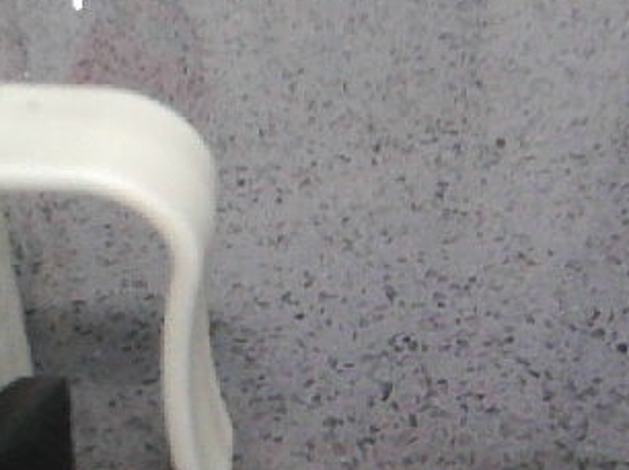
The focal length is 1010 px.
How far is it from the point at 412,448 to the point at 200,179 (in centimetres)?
8.6

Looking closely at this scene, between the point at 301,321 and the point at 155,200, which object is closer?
the point at 155,200

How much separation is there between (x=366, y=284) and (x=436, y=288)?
0.01m

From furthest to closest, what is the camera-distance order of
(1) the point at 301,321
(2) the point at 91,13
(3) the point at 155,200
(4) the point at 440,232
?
(2) the point at 91,13
(4) the point at 440,232
(1) the point at 301,321
(3) the point at 155,200

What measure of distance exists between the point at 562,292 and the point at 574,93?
8.4 cm

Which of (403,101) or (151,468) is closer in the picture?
(151,468)

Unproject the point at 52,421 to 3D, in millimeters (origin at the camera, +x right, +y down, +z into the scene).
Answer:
(-27, 19, 107)

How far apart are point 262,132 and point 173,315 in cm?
15.1

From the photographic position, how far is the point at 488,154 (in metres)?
0.26

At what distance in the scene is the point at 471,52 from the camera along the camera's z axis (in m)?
0.30

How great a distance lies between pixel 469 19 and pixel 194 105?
0.315ft

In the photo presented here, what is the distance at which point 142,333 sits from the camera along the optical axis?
0.676 feet

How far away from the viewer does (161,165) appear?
111mm

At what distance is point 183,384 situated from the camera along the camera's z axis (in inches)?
4.92

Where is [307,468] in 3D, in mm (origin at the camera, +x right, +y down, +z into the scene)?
(-1, 41, 179)

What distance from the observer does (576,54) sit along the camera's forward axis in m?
0.30

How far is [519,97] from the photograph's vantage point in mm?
277

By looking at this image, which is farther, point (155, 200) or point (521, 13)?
point (521, 13)

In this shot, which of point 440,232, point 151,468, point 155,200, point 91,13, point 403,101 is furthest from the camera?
point 91,13

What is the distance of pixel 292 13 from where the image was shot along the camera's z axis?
1.043 feet

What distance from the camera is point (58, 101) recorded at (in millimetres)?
115

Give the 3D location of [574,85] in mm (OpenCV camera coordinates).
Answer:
(74, -42, 282)
